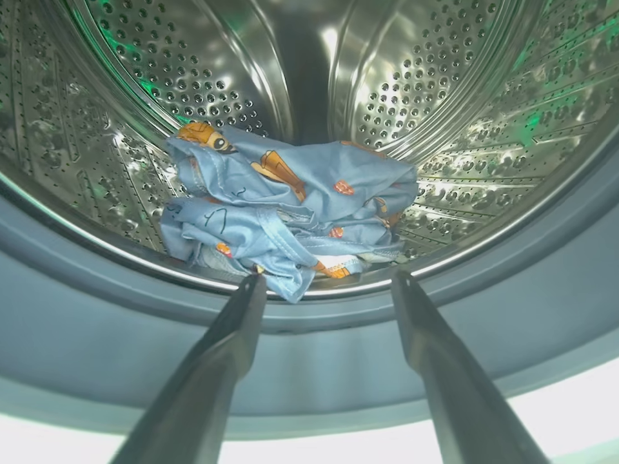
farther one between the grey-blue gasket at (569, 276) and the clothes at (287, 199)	The clothes
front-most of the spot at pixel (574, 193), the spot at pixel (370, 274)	The spot at pixel (574, 193)
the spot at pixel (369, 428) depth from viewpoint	0.152 m
